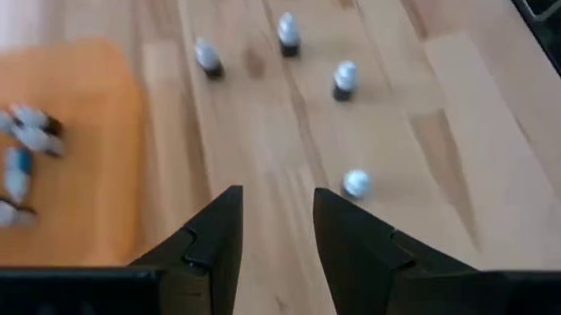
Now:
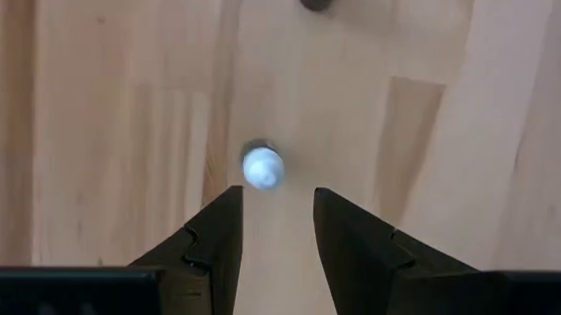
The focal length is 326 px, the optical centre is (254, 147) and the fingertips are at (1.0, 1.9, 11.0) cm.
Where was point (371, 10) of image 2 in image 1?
[376, 90]
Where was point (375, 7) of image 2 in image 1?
[377, 88]
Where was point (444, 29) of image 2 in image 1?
[422, 82]
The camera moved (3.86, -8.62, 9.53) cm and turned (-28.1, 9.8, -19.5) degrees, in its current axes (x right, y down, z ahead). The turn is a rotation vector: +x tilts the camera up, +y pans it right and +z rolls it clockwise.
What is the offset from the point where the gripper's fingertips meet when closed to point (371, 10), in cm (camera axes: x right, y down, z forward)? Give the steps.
Match in image 1: (376, 90)
Lens distortion: small
Without the rotation = (376, 90) rotated by (28.1, -9.8, 19.5) degrees = (376, -48)
Disparity in y = -48 - 10 = -58 px
Pixels from centre = -48 - 147 = -195 px
Depth = (focal length * move down - pixels from centre * move ahead) / disparity = (326 * (-8.62) - (-195) * 9.53) / (-58) = (-2810.12 - (-1858.35)) / (-58) = -951.77 / (-58) = 16.4 cm
Right of the camera ≈ 6.0 cm
Down from the camera ≈ -7.0 cm
Offset = (right, down, depth) - fingertips = (6.0, -7.0, 16.4) - (1.0, 1.9, 11.0) = (5.0, -8.9, 5.4) cm
If I closed now, would that point be between the fingertips? no
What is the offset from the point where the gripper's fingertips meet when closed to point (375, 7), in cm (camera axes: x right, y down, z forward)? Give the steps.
Match in image 1: (377, 88)
Lens distortion: small
Without the rotation = (377, 88) rotated by (28.1, -9.8, 19.5) degrees = (378, -50)
Disparity in y = -50 - 7 = -57 px
Pixels from centre = -50 - 147 = -197 px
Depth = (focal length * move down - pixels from centre * move ahead) / disparity = (326 * (-8.62) - (-197) * 9.53) / (-57) = (-2810.12 - (-1877.41)) / (-57) = -932.71 / (-57) = 16.4 cm
Right of the camera = (x - centre x) * depth / focal length = (375 - 254) * 16.4 / 326 = 6.1 cm
Down from the camera = (y - centre y) * depth / focal length = (7 - 147) * 16.4 / 326 = -7.0 cm
Offset = (right, down, depth) - fingertips = (6.1, -7.0, 16.4) - (1.0, 1.9, 11.0) = (5.1, -8.9, 5.4) cm
If I closed now, would that point be between the fingertips? no
